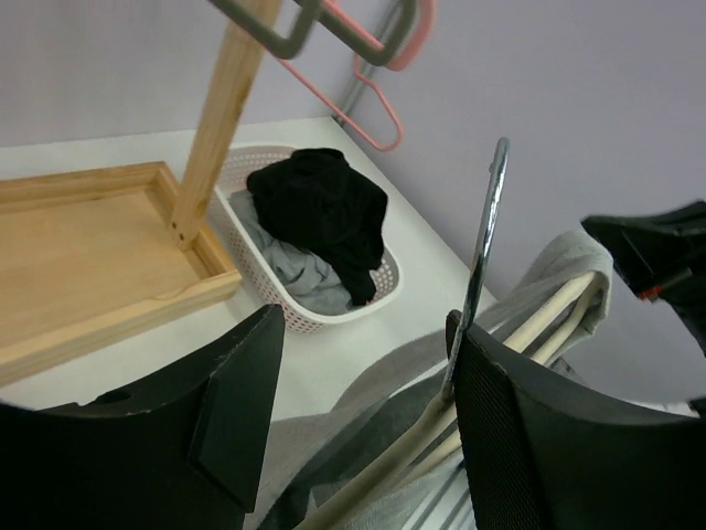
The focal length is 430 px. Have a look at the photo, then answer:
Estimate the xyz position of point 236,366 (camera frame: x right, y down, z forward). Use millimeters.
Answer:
(-27, 22, 96)

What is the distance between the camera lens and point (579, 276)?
20.9cm

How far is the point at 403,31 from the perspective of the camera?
0.317 m

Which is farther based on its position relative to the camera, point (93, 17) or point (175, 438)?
point (93, 17)

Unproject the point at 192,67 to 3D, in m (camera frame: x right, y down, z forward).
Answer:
(-0.277, -0.329, 0.712)

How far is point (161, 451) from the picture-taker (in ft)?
0.198

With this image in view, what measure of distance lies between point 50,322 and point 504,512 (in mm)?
568

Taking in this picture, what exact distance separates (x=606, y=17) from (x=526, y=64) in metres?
0.139

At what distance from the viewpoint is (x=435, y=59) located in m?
0.910

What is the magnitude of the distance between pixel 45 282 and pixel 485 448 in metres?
0.593

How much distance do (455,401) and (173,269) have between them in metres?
0.568

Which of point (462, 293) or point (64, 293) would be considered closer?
point (64, 293)

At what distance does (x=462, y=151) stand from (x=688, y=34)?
16.11 inches

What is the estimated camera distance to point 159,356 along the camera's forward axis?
21.15 inches

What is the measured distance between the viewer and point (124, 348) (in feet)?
1.715

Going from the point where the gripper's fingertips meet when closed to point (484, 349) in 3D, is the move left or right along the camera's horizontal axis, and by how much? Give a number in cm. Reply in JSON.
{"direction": "right", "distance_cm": 3.0}

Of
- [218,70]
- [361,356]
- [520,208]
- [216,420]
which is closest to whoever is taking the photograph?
[216,420]

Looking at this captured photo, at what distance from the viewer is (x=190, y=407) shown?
7.2 centimetres

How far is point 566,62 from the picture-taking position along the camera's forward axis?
2.484 ft

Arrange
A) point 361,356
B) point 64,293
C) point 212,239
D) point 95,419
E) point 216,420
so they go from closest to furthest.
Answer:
point 95,419
point 216,420
point 64,293
point 212,239
point 361,356

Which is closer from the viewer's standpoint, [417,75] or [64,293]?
[64,293]

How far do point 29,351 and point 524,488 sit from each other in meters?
0.509

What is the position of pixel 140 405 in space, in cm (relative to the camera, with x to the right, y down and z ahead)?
(-3.6, 2.3, 7.0)

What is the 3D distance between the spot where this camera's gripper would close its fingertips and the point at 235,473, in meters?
0.068

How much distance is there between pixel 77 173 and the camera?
22.95 inches

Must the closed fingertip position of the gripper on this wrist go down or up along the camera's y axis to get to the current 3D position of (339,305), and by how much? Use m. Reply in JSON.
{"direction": "down", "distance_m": 0.040}

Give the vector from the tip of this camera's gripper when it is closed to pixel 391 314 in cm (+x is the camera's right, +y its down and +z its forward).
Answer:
(5.7, 6.7, 62.5)
